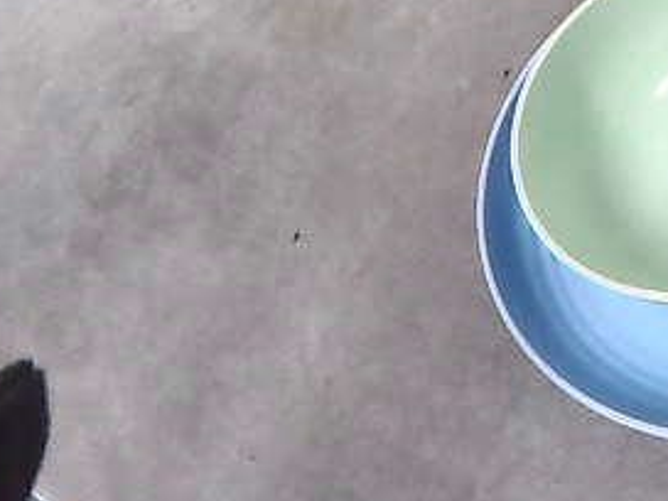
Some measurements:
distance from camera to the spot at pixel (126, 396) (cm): 52.4
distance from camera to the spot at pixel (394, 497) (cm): 43.1
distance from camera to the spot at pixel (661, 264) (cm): 38.9
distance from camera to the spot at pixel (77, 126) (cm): 62.3
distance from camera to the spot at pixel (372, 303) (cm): 46.9
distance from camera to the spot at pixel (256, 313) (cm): 50.1
